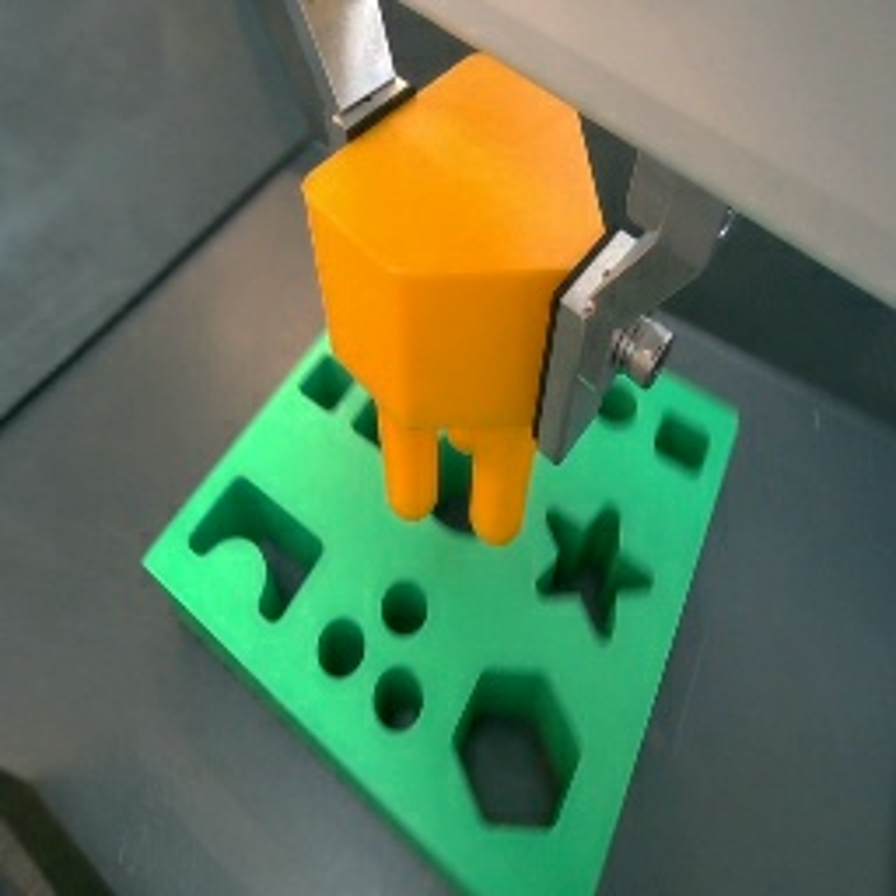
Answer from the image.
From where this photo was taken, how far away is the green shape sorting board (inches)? 10.4
